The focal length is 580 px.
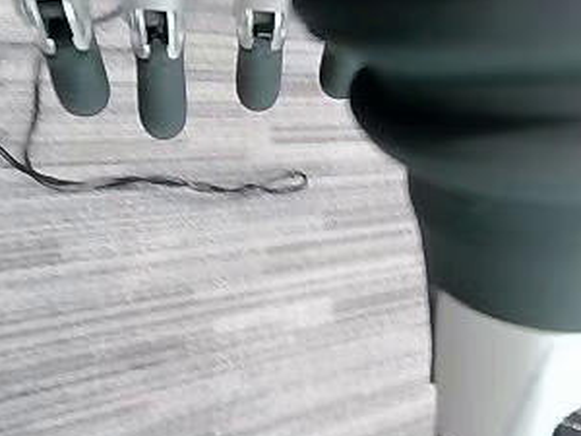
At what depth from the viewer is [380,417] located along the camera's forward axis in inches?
31.21

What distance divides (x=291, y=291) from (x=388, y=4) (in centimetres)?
68.5

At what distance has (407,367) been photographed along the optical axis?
82.8cm

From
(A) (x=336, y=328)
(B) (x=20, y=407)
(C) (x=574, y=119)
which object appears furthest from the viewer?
(A) (x=336, y=328)

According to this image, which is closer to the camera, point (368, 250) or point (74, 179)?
point (74, 179)

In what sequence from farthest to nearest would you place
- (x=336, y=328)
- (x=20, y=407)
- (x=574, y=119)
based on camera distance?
1. (x=336, y=328)
2. (x=20, y=407)
3. (x=574, y=119)

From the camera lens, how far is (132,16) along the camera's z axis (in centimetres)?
15.6

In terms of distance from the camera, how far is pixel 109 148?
24.53 inches

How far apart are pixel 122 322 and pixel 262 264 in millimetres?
183

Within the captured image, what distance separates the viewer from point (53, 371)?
22.58 inches

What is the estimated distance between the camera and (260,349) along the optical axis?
2.301ft

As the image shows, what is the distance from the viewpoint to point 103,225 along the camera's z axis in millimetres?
612

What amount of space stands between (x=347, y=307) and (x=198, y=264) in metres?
0.222

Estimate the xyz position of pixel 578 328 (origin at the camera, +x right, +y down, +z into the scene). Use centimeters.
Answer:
(3.1, 1.2, 6.6)

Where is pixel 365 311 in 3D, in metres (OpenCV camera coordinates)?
(0.099, 0.125, 0.793)

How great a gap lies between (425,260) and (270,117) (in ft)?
2.212

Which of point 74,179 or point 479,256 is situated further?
point 74,179

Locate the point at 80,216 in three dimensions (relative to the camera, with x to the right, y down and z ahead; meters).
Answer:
(-0.220, -0.003, 0.600)

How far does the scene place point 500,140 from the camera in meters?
0.057

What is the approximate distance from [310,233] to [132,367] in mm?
278

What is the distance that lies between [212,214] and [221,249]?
0.139ft

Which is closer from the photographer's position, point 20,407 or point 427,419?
point 20,407

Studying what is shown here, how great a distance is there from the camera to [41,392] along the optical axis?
566 millimetres
